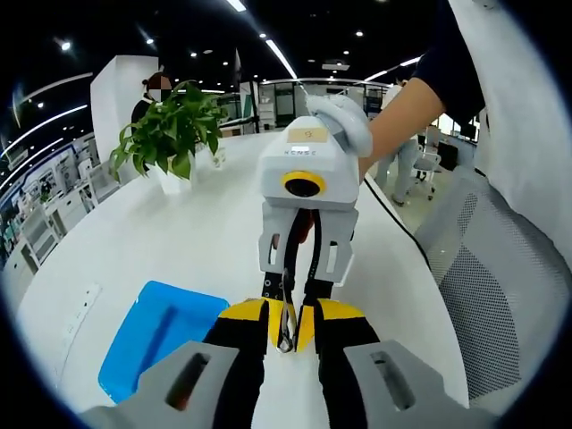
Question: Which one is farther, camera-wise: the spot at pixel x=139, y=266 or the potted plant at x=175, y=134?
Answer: potted plant at x=175, y=134

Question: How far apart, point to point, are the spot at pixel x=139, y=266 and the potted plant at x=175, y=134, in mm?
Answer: 292

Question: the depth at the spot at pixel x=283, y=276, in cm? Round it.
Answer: 15

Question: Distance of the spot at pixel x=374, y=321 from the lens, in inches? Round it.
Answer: 7

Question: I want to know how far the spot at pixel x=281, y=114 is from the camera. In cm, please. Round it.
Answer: 531

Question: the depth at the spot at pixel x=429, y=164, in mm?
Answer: 1793

